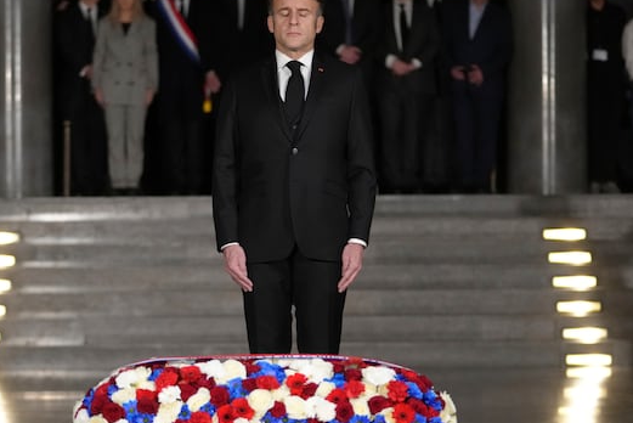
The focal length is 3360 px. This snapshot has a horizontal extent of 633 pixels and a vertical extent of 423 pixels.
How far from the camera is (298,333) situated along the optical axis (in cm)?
1148

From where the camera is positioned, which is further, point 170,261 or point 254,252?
point 170,261

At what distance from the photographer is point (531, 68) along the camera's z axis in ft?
96.0

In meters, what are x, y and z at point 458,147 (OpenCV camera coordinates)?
(1.21, -0.54, 28.66)

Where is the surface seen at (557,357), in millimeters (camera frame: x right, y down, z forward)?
(1573, 957, 21977)

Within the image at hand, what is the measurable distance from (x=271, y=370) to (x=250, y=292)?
138cm

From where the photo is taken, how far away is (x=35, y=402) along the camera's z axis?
1795 cm

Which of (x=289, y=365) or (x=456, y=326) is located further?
(x=456, y=326)

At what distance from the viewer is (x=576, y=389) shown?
62.3ft

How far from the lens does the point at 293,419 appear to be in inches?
389

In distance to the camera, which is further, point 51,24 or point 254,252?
point 51,24

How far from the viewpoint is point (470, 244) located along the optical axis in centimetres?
2441

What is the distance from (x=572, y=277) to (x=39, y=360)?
4132 mm

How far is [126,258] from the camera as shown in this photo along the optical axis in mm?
24026

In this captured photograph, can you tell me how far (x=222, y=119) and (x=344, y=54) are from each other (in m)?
15.5

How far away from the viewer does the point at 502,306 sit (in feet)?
75.3

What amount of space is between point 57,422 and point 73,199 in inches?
373

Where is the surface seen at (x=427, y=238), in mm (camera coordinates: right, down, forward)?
(808, 200, 24566)

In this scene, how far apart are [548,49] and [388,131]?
6.59ft

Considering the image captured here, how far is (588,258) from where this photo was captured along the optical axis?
79.8 feet

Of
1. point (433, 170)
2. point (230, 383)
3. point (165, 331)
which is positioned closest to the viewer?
point (230, 383)

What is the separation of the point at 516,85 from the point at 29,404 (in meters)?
12.3

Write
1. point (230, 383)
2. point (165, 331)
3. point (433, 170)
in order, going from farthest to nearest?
point (433, 170) → point (165, 331) → point (230, 383)
